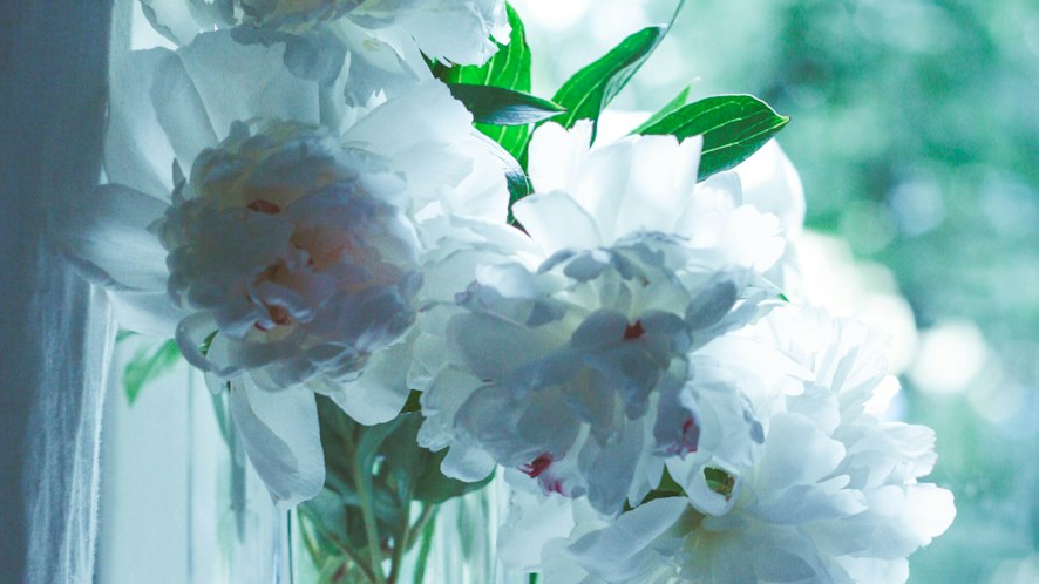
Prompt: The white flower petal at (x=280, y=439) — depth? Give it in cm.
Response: 72.9 centimetres

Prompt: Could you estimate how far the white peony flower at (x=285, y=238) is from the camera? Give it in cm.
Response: 68.5 centimetres

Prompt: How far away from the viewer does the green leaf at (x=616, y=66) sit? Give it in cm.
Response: 84.0 centimetres

